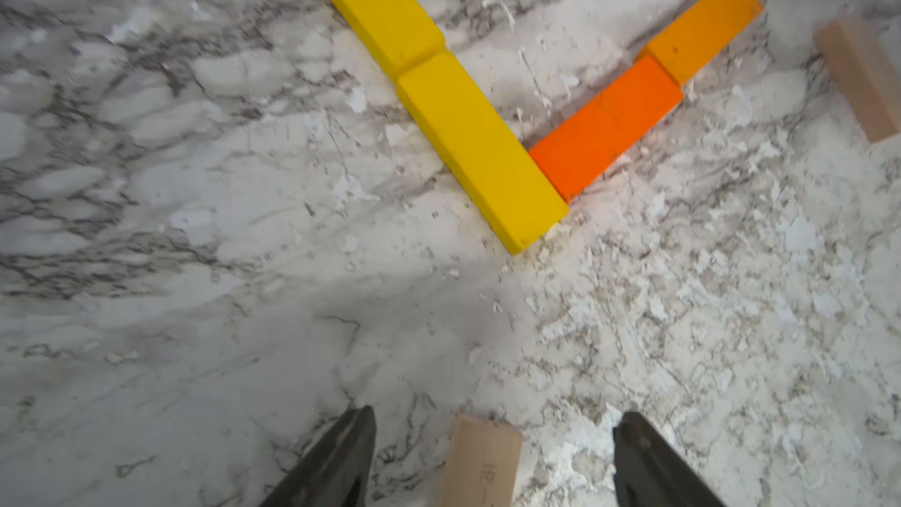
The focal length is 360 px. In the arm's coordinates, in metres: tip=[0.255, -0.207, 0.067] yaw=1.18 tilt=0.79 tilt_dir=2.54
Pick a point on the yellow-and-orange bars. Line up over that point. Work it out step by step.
Yellow-and-orange bars: at (481, 151)
Spot straight below the gripper: (460, 394)
Gap right in the image ~ 0.005 m
Gap up in the image ~ 0.092 m
Image right, in the arm's axes = (cos(yaw), sin(yaw)) = (cos(1.18), sin(1.18)) = (0.381, 0.925)
Image up, in the arm's axes = (-sin(yaw), cos(yaw)) = (-0.925, 0.381)
Move = gap right * image right + gap up * image up = 0.005 * (0.381, 0.925) + 0.092 * (-0.925, 0.381) = (-0.083, 0.040) m
Target = tip + move = (0.255, -0.207) + (-0.083, 0.040) = (0.172, -0.167) m
Distance to move = sqrt((-0.083)**2 + 0.040**2) = 0.092 m
Lined up already (within 0.02 m)? 0.092 >= 0.02, so no
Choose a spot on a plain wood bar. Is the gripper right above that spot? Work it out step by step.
Plain wood bar: at (478, 477)
Spot straight below the gripper: (460, 394)
Gap right in the image ~ 0.007 m
Gap up in the image ~ -0.026 m
Image right, in the arm's axes = (cos(yaw), sin(yaw)) = (cos(1.18), sin(1.18)) = (0.381, 0.925)
Image up, in the arm's axes = (-sin(yaw), cos(yaw)) = (-0.925, 0.381)
Move = gap right * image right + gap up * image up = 0.007 * (0.381, 0.925) + (-0.026) * (-0.925, 0.381) = (0.027, -0.003) m
Target = tip + move = (0.255, -0.207) + (0.027, -0.003) = (0.282, -0.210) m
Distance to move = sqrt(0.027**2 + (-0.003)**2) = 0.027 m
Lined up (within 0.02 m)? 0.027 >= 0.02, so no
